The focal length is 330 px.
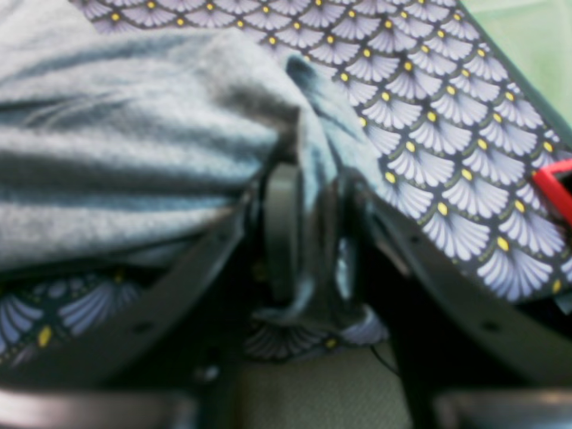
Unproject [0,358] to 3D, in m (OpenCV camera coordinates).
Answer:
(-0.091, 0.047, 0.113)

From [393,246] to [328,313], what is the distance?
0.034 metres

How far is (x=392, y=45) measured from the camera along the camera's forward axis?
20.5 cm

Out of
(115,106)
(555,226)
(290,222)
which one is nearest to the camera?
(290,222)

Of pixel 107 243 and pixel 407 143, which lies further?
pixel 407 143

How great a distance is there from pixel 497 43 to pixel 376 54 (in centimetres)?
9.0

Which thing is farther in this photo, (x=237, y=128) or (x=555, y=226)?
(x=555, y=226)

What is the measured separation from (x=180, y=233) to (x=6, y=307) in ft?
0.221

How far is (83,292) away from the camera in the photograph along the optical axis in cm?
12.1

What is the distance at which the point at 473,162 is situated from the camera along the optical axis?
0.158 meters

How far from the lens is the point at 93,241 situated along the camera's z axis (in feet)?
0.355

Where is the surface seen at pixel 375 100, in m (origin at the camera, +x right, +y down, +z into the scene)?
(0.052, -0.065, 0.182)

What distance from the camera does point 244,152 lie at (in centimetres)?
11.5

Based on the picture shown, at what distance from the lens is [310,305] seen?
0.327ft

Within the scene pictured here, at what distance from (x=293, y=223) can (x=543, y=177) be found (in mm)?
139

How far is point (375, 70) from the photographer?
0.641ft

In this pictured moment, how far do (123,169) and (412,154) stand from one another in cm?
12.8

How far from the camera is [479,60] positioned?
0.199 m

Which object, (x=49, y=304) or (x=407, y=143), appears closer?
(x=49, y=304)

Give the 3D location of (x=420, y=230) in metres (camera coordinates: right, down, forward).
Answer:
(0.035, 0.004, 0.081)

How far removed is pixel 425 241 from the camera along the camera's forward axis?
0.078 m

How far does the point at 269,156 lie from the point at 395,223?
0.053 m

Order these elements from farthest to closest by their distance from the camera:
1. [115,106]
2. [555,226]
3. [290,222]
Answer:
[555,226] → [115,106] → [290,222]
